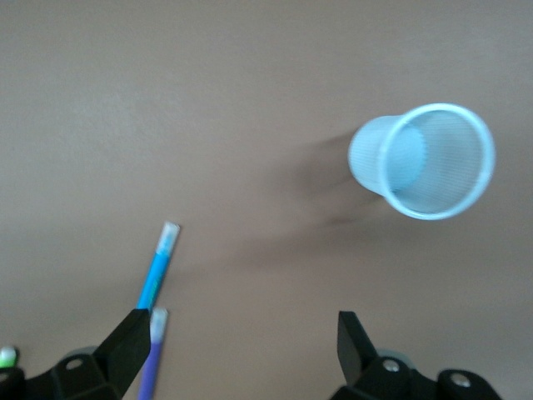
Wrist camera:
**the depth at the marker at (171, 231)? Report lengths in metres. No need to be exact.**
Measured from the camera, the marker at (171, 231) is 0.35 meters away.

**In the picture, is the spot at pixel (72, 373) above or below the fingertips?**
The spot at pixel (72, 373) appears below the fingertips in the picture.

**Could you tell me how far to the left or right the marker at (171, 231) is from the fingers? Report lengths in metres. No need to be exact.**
The lateral shift required before the jaws line up with the marker at (171, 231) is 0.09 meters to the left.

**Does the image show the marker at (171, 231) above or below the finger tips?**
The marker at (171, 231) appears above the finger tips in the image.

